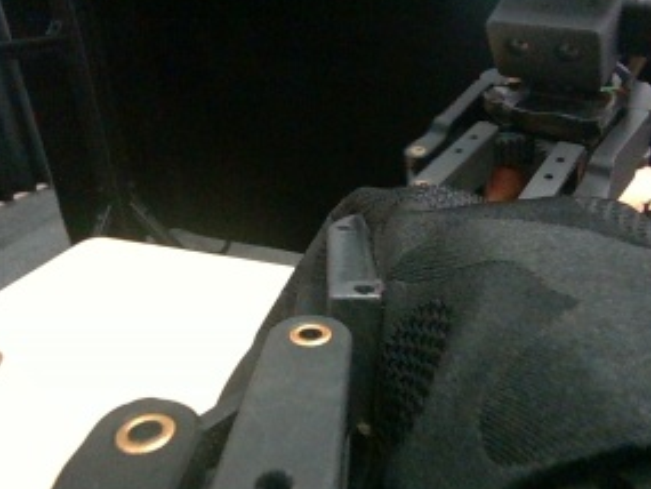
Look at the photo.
Relative to the camera, the cloth at x=579, y=343 sits at a depth of 5.8 cm.
The camera depth at the point at x=483, y=177 is 20.5 cm.
Straight-line distance, the cloth at x=579, y=343 to the point at x=49, y=17: 145.9 cm.
From where the picture was taken, the point at x=83, y=55 is about 115.0 cm away.
Comparing the point at x=49, y=17 and the point at x=92, y=444, the more distant object is the point at x=49, y=17.
From the viewpoint of this photo, the point at x=108, y=357 is 45.6 cm away.
